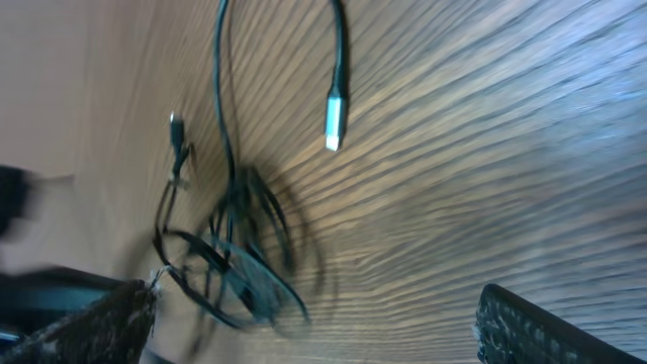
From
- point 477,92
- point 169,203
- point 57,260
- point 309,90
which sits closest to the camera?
point 477,92

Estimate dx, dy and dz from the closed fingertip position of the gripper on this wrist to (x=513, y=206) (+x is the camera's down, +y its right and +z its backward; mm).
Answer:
(-25, 74, -30)

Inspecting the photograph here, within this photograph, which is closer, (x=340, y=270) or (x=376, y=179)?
(x=376, y=179)

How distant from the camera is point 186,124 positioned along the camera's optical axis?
316 millimetres

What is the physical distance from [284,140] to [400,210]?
0.092m

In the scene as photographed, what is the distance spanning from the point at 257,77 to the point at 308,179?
0.080m

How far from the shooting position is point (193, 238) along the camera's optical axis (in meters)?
0.360

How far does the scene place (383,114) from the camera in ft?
0.516

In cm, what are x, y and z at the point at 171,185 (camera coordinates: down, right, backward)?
(0.6, -17.2, -37.7)

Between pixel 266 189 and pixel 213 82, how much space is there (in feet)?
0.328

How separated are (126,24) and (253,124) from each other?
0.269 metres

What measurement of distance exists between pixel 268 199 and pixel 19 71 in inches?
21.95

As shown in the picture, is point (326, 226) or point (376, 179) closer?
point (376, 179)

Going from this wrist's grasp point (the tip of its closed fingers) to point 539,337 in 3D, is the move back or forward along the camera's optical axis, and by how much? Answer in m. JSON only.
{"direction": "back", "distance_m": 0.024}

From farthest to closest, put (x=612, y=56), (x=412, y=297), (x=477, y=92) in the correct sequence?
(x=412, y=297) > (x=477, y=92) > (x=612, y=56)

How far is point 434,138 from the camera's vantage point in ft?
0.465

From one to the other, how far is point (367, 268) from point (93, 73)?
22.80 inches

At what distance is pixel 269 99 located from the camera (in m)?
0.217

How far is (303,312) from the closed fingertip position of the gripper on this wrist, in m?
0.157

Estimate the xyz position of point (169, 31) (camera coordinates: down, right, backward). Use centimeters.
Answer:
(-13.8, -14.1, -30.3)

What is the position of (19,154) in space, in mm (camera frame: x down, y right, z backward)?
(-58, -666, -719)

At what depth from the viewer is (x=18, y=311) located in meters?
0.156

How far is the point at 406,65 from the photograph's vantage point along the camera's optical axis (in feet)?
0.472

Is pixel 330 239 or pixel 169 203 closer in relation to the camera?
pixel 330 239

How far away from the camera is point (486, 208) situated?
5.20 inches

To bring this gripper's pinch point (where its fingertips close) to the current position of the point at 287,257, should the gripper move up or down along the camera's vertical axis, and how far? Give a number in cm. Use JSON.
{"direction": "down", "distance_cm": 2.1}

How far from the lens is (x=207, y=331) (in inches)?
15.29
